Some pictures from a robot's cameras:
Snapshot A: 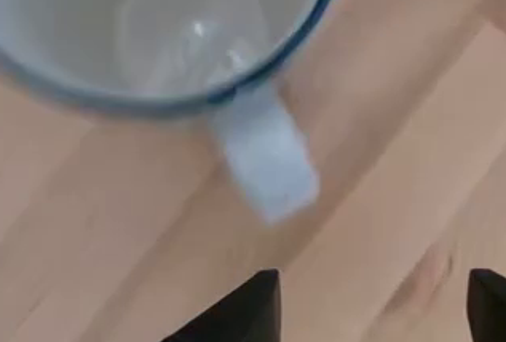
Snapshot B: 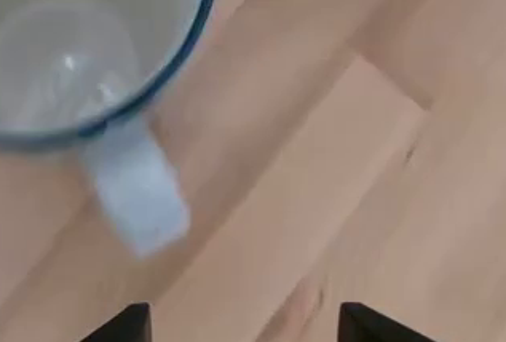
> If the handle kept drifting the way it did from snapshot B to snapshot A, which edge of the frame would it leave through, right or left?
right
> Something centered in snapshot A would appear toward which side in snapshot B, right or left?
left
